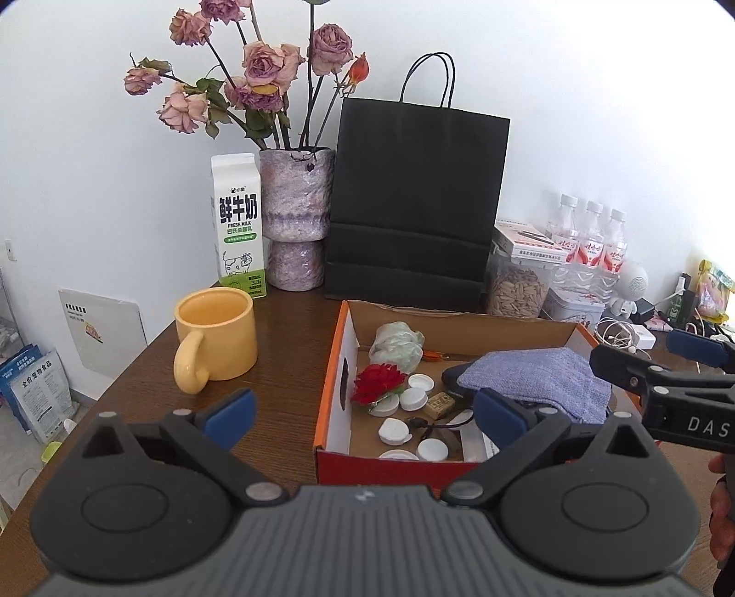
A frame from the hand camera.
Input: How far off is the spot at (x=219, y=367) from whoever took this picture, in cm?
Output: Approximately 35.7 centimetres.
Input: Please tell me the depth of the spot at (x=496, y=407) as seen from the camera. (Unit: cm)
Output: Approximately 11.3 centimetres.
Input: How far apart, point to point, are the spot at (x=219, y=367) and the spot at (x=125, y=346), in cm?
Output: Approximately 76.2 centimetres.
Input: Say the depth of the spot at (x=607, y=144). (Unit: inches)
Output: Approximately 19.2 inches.
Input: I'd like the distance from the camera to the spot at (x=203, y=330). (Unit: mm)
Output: Approximately 328 millimetres.
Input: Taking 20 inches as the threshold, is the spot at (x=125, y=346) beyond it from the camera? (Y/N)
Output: Y.
